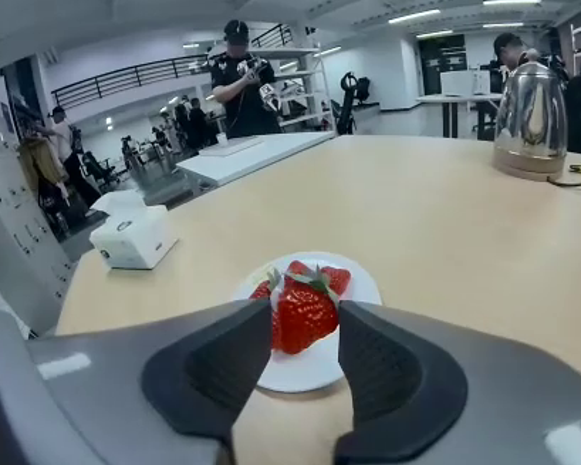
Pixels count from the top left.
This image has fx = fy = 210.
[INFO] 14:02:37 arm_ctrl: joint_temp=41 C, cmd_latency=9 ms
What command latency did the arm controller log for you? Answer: 9 ms
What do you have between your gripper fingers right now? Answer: A red strawberry
How much depth separates point (254, 114) from point (277, 50)? Reply in plain English. Answer: Point (277, 50) is farther by 1.38 meters.
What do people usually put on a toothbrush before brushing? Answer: Toothpaste
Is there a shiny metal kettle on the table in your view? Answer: Yes, on the right
How far off is point (388, 290) from whoever took this picture? Reply in plain English. Answer: It's 0.20 meters away.
I want to know how far the small round white plate at (296, 369) is from the camera. Reply in plain English. Answer: Close to 0.16 meters.
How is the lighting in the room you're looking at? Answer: The room is brightly and fairly evenly lit by overhead lights.
